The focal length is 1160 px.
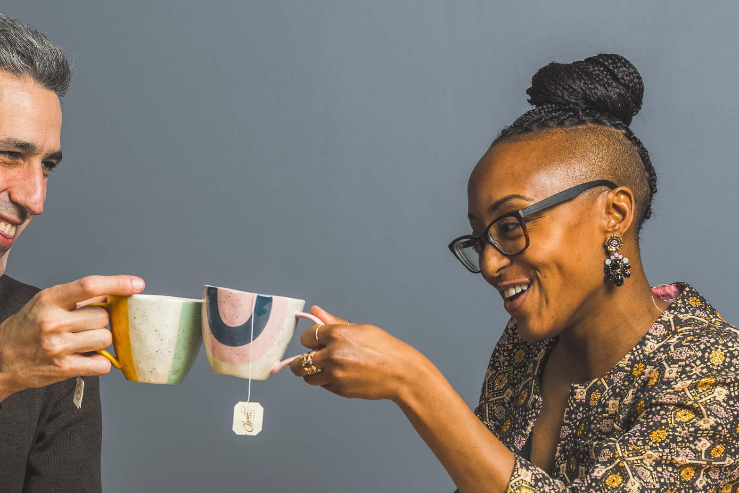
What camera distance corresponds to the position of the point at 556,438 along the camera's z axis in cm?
190

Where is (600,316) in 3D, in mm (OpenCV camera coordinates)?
(352, 108, 1831)

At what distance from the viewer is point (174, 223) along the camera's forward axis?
293cm

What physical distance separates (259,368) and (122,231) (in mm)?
1673

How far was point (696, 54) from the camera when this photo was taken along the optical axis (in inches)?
122

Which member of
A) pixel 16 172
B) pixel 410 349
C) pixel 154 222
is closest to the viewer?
pixel 410 349

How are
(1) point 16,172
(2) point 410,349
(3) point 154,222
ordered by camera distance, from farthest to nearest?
(3) point 154,222 > (1) point 16,172 > (2) point 410,349

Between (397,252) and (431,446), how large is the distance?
1534mm

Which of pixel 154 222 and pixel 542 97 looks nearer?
pixel 542 97

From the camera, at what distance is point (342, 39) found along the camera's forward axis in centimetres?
304

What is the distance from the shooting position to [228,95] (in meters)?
2.99

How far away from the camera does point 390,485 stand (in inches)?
116

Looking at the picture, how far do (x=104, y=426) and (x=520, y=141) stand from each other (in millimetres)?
1508

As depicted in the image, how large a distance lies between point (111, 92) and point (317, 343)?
1694mm

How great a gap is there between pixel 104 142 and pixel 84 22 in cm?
32

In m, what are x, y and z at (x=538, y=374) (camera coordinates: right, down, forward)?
(0.29, 0.22, 2.01)

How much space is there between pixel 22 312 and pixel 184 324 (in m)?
0.22

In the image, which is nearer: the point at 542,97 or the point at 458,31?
the point at 542,97

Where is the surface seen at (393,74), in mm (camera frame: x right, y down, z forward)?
(61, -448, 3050)

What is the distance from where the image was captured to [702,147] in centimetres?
308

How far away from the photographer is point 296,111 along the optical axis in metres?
3.01

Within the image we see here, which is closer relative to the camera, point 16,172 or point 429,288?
point 16,172

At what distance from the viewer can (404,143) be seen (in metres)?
3.04
